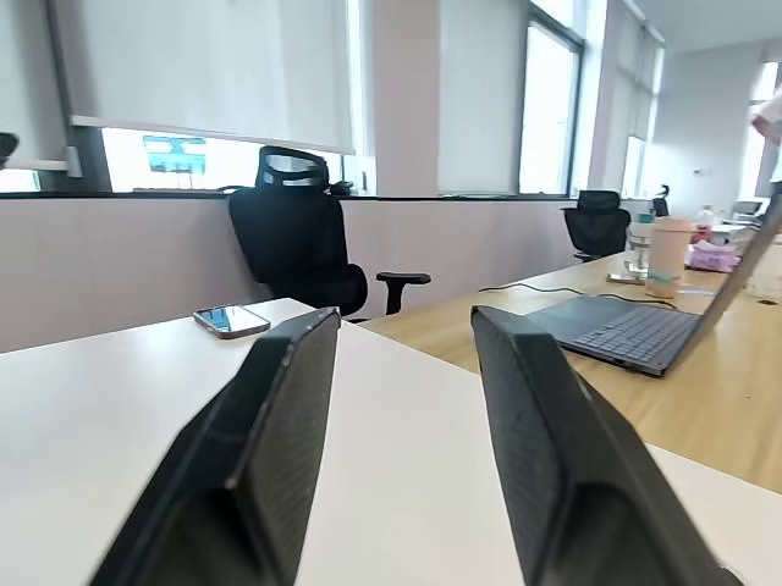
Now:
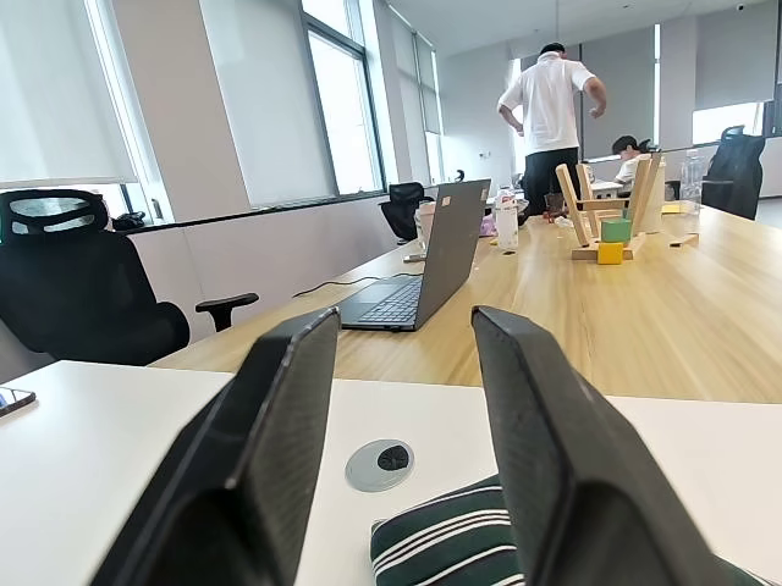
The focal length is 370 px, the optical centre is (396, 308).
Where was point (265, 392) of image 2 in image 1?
on the gripper
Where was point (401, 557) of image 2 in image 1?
out of view
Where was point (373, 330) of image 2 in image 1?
[597, 359]
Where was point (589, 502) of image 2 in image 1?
on the gripper
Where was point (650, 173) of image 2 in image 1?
out of view
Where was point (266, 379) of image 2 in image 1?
on the gripper
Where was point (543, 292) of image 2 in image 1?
out of view
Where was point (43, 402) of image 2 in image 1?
hidden
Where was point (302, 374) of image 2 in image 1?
on the gripper
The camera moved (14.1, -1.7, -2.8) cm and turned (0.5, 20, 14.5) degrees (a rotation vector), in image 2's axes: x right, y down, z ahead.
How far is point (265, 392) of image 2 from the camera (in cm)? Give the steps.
Same point in image 1: it moves with the camera, so can't triangulate
Estimated depth ≈ 6.1 cm
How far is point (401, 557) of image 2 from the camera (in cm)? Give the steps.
Same point in image 1: out of view, so can't triangulate
Estimated depth ≈ 18.8 cm
